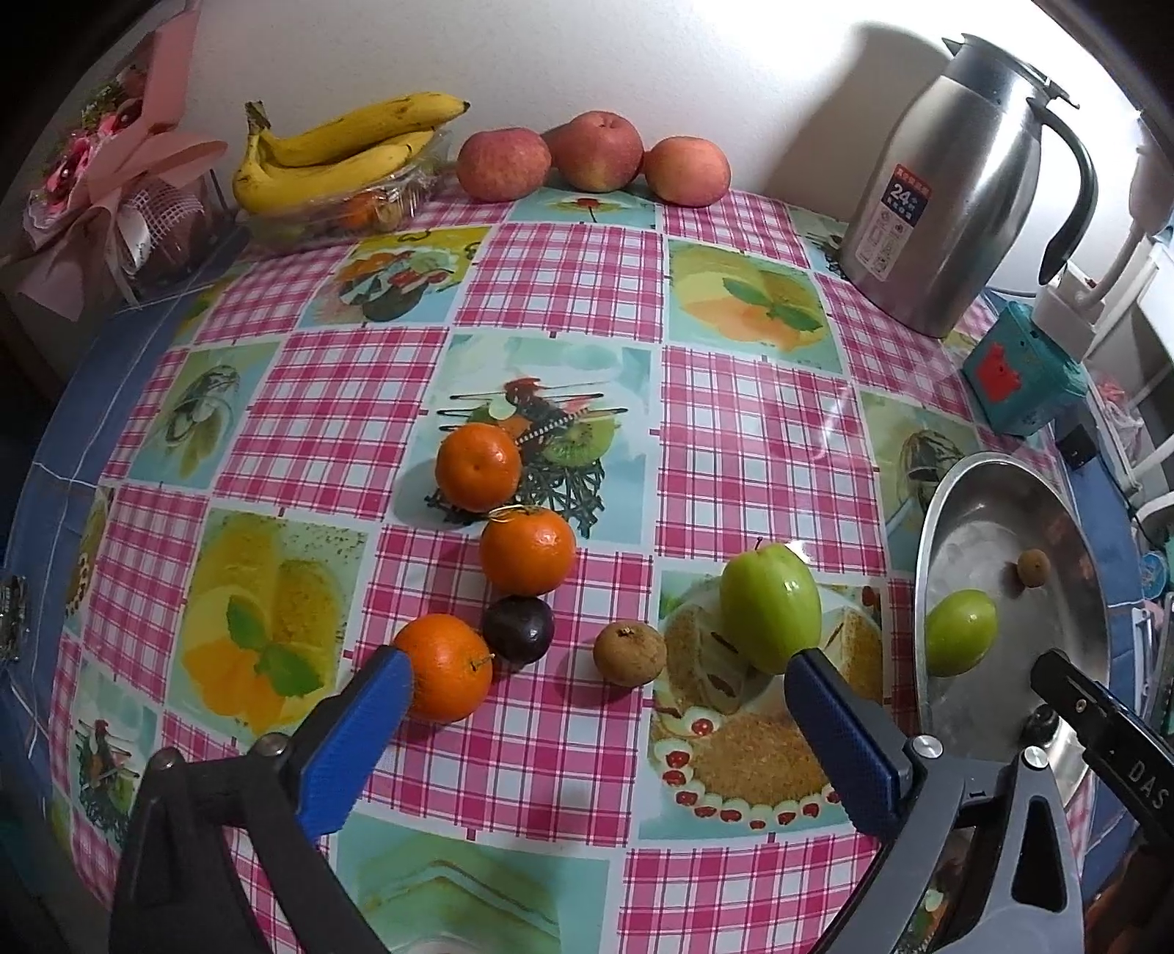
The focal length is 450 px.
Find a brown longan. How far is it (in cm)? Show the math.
Pixel: (630, 654)
Opposite edges: (595, 666), (664, 640)
Size in the image = sqrt((664 - 595)**2 + (666 - 640)**2) = 74 px
Actual size ~ 2.6 cm
Distance from the camera = focal length * actual size / size in the image = 450 * 2.6 / 74 = 15.8 cm
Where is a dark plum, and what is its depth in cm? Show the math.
Pixel: (518, 632)
Opposite edges: (502, 598), (539, 659)
Size in the image = sqrt((539 - 502)**2 + (659 - 598)**2) = 71 px
Actual size ~ 2.6 cm
Distance from the camera = focal length * actual size / size in the image = 450 * 2.6 / 71 = 16.5 cm
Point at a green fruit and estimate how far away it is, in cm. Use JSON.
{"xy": [770, 616], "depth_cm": 14.8}
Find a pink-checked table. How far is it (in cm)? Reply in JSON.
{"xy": [566, 279], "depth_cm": 25.4}
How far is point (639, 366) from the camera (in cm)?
23.1
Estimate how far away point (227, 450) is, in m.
0.20
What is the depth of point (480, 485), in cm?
17.2
